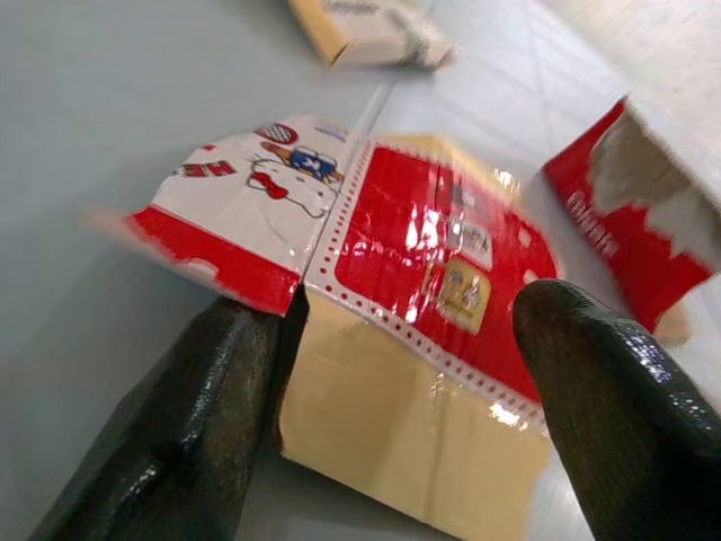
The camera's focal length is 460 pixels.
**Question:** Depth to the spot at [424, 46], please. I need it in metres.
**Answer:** 0.246

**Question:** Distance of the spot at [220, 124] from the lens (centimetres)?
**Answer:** 14.7

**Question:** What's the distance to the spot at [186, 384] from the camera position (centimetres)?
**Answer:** 6.3

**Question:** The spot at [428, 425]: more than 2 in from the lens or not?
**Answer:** yes

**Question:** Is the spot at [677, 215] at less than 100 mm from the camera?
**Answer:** no

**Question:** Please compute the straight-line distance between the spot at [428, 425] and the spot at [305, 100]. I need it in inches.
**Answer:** 5.4

